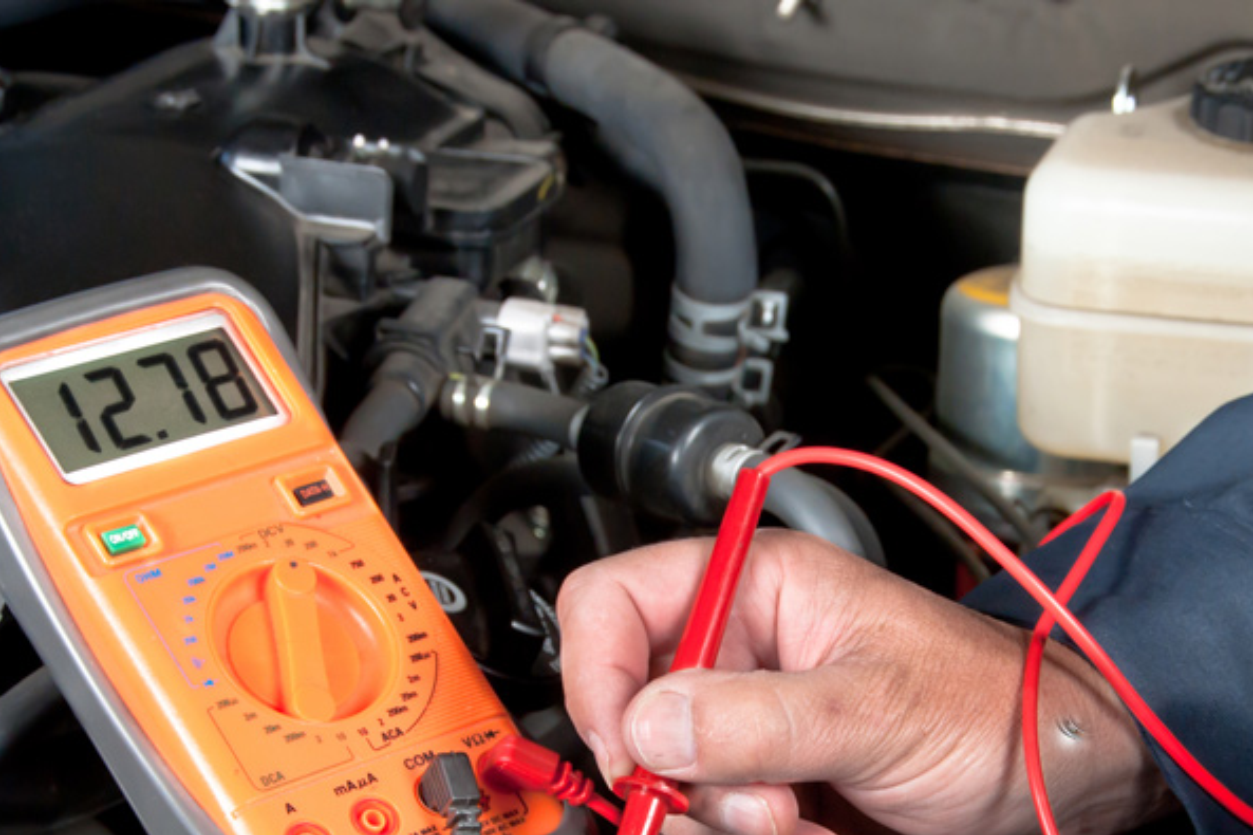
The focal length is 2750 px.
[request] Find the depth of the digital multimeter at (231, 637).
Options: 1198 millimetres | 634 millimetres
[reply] 634 millimetres
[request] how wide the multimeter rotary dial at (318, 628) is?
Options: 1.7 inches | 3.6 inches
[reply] 1.7 inches
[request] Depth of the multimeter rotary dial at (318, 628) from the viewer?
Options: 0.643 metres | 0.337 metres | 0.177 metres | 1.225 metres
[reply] 0.643 metres
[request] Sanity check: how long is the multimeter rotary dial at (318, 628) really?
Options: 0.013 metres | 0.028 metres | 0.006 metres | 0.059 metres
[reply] 0.059 metres
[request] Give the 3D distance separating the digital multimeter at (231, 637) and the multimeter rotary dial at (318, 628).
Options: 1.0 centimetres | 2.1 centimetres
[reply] 2.1 centimetres
